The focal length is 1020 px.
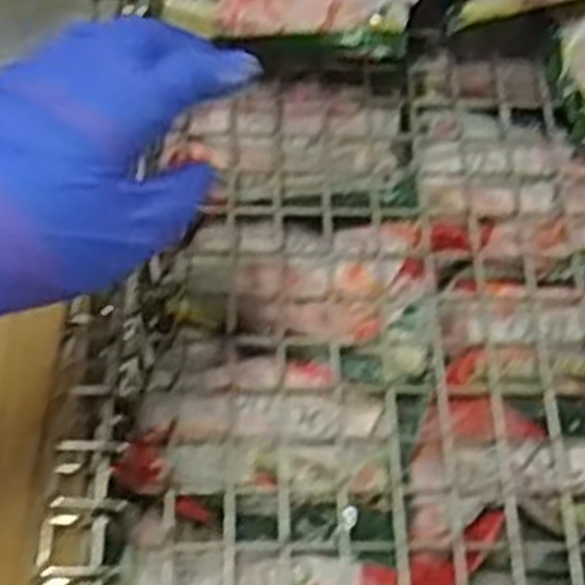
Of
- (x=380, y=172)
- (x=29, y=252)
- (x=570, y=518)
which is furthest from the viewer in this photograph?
(x=380, y=172)

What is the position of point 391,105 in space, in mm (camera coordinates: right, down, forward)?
(56, -106, 582)

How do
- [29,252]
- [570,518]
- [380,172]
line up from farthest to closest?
[380,172] > [570,518] > [29,252]

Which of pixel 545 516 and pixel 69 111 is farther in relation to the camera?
pixel 545 516

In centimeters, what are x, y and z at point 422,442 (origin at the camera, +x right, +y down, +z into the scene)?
(6.2, 7.2, 48.8)

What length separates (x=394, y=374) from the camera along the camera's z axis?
19.51 inches

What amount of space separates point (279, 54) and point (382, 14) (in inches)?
2.65

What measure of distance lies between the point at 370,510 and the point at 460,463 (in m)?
0.052

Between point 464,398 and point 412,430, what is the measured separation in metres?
0.029

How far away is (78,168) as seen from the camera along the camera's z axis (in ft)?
1.137

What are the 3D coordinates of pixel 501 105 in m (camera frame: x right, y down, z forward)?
(0.118, -0.105, 0.580)

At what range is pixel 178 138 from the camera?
55.4cm

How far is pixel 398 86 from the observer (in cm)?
58.5

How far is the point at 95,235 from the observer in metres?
0.348

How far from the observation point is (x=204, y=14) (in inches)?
21.77

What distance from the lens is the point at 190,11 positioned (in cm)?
55.2

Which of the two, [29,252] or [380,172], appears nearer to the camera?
[29,252]

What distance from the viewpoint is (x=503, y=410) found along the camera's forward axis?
48.2cm

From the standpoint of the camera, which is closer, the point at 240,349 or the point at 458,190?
the point at 240,349

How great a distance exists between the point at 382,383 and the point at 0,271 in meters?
0.218

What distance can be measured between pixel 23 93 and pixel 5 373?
154 millimetres

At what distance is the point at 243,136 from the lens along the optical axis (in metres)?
0.571

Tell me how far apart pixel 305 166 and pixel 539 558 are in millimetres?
247
